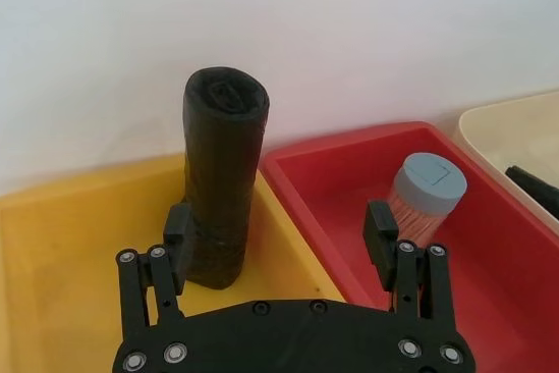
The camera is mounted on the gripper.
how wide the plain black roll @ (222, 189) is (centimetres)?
4.0 centimetres
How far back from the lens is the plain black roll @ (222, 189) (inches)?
9.0 inches
